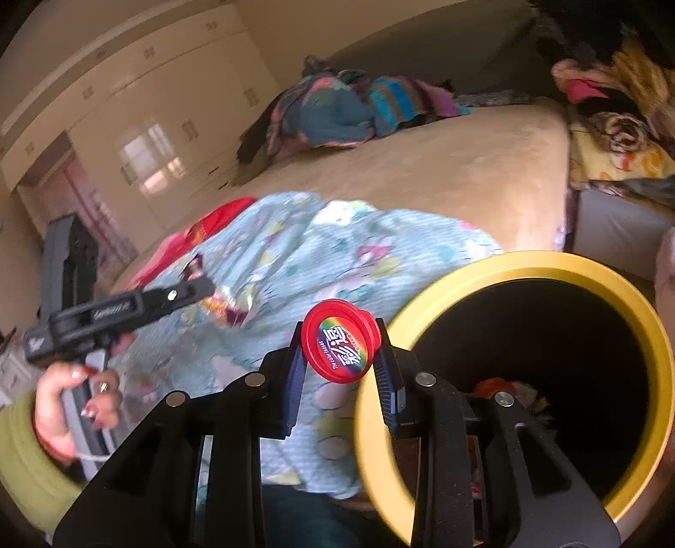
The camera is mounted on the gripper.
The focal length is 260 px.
From the lens, the wide bed seen at <443, 175> is about 47.4 centimeters away.
Along the camera's viewing axis, the spot at pixel <514, 88> is 80.8 centimeters out.
In camera coordinates, the spot at pixel <163, 114> has a depth of 191.7 centimeters.
The spot at pixel <375, 203> lies at roughly 50.2 centimeters from the camera.
Looking through the camera, the spot at pixel <553, 276> is about 18.8 centimeters away.
The range from the camera to the spot at pixel <313, 289> is 32.6 centimeters.
Of the spot at pixel <549, 274> and the spot at pixel <223, 269>, nearest the camera position is the spot at pixel <549, 274>.
